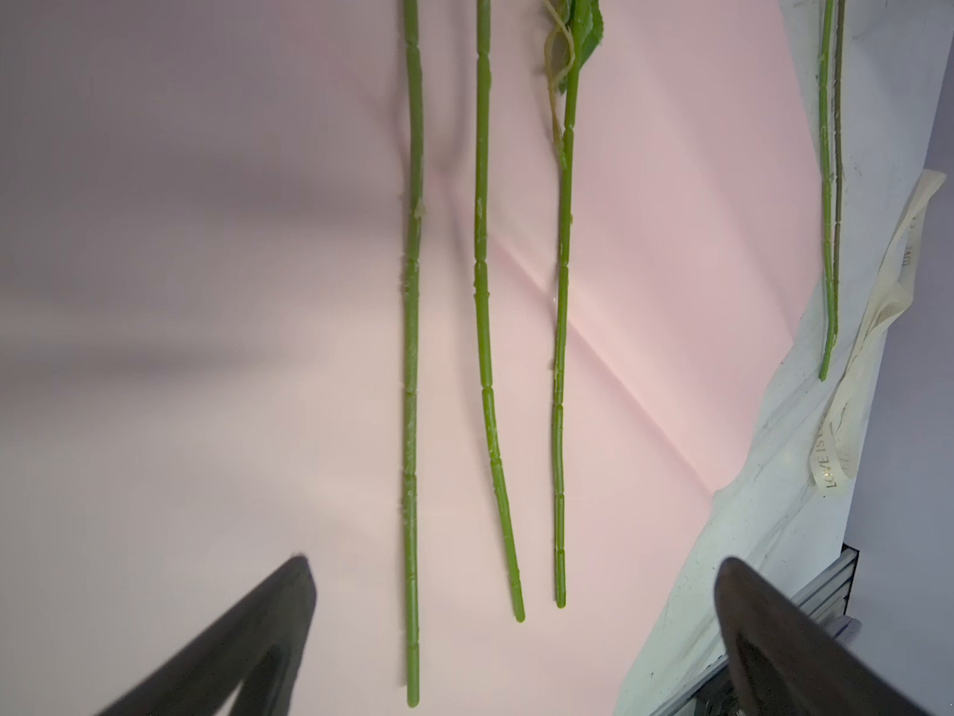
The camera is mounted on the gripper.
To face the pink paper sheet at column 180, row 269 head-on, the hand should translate 10 centimeters left and 5 centimeters up.
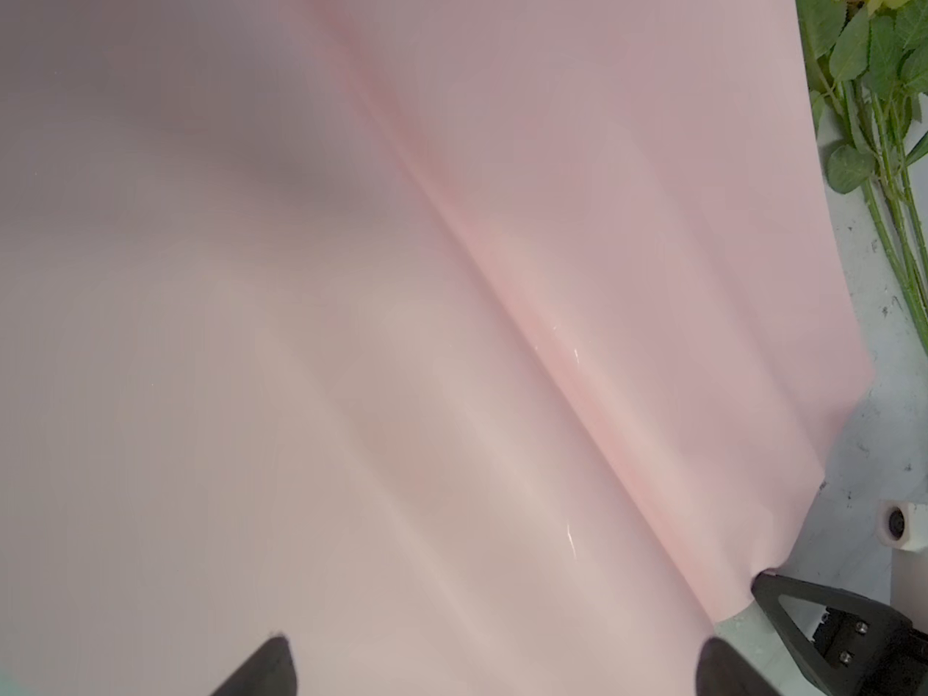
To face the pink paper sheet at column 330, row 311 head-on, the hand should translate 7 centimeters left and 2 centimeters up.
